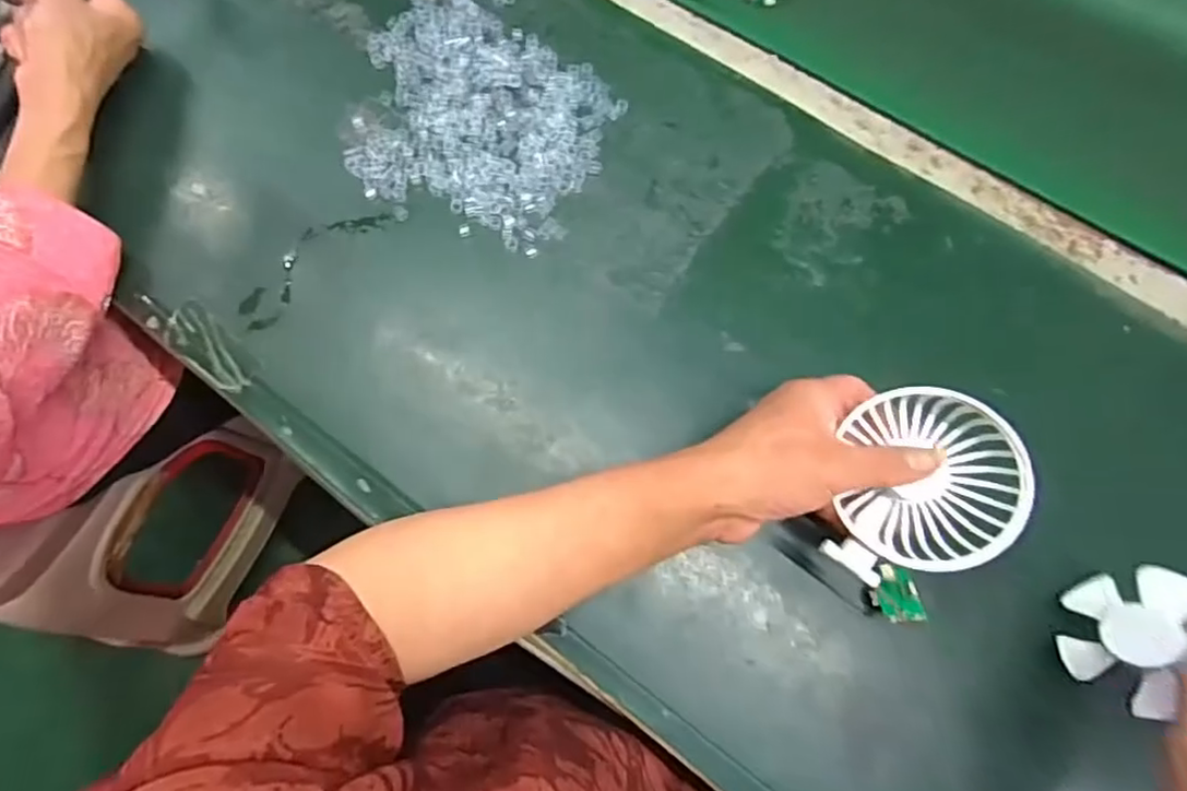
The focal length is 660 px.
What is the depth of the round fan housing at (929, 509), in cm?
34.6
